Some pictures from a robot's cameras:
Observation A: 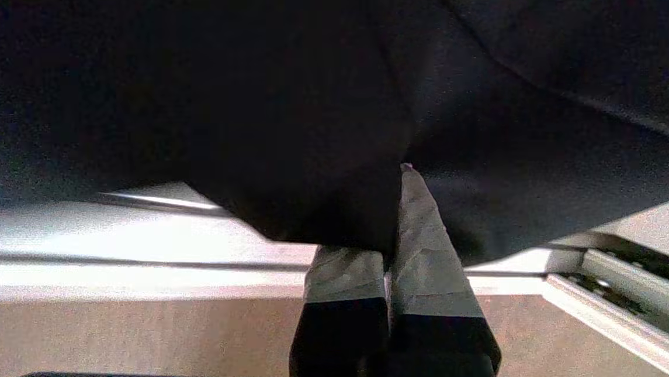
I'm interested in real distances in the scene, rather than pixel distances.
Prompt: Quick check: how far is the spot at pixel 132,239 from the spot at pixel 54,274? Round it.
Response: Around 5 centimetres.

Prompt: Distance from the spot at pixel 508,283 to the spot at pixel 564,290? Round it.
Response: Roughly 7 centimetres in a straight line.

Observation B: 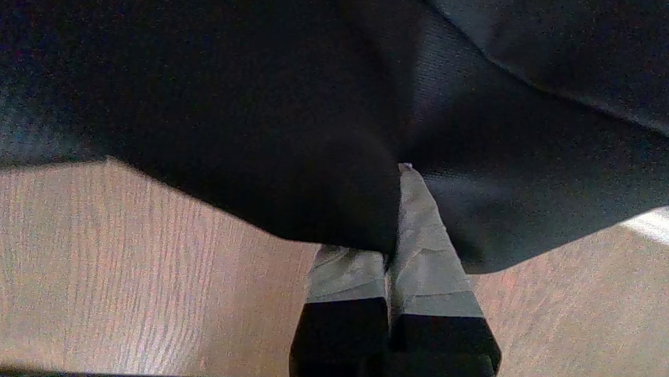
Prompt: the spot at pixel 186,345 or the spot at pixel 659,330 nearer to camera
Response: The spot at pixel 186,345.

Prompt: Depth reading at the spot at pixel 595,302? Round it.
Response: It's roughly 72 centimetres from the lens.

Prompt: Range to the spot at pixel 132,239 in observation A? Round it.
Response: Depth: 25 centimetres.

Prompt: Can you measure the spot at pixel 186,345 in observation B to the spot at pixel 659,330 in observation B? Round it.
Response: Estimated: 106 centimetres.

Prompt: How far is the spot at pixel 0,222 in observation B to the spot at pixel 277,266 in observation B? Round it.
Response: Just about 24 centimetres.

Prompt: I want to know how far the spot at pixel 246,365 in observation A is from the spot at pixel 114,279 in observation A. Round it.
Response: Around 19 centimetres.

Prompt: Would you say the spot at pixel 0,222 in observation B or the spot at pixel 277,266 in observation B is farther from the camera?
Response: the spot at pixel 277,266 in observation B

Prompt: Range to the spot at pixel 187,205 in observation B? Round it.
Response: Maybe 36 centimetres.

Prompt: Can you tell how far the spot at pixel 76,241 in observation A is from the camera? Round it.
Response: Roughly 23 centimetres from the viewpoint.

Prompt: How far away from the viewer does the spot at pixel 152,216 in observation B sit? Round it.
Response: 35 centimetres or so.

